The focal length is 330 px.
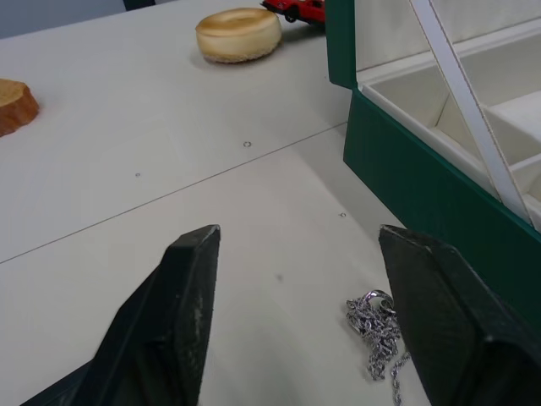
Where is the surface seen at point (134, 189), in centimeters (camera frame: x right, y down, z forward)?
(-10.1, -1.1, 24.8)

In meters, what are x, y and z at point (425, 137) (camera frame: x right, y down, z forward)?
(0.081, -0.034, 0.172)

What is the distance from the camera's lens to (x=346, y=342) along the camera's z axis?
16.4 centimetres

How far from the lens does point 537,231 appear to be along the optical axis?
0.13m

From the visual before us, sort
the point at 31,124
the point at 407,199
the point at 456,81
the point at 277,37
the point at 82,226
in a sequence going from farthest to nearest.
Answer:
1. the point at 277,37
2. the point at 31,124
3. the point at 82,226
4. the point at 407,199
5. the point at 456,81

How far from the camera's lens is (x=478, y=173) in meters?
0.15

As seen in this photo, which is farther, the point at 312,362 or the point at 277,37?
the point at 277,37

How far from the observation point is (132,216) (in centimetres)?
23.1

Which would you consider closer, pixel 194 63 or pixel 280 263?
pixel 280 263

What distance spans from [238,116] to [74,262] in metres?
0.18

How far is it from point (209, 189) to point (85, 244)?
0.294 ft

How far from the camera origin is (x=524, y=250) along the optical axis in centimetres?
13.9

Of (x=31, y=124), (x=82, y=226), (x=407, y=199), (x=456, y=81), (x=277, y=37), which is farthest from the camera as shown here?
(x=277, y=37)

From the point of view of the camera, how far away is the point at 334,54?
220 millimetres

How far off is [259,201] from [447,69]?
0.14 meters

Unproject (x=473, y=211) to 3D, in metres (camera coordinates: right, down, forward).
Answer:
(0.096, 0.004, 0.156)

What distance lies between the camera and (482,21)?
23.6 cm

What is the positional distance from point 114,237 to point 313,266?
0.433 feet

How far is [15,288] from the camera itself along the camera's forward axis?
205 mm

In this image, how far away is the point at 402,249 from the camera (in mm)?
83

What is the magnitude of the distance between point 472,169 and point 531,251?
1.65 inches

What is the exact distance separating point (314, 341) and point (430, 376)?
0.336ft

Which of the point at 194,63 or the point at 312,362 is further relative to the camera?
the point at 194,63
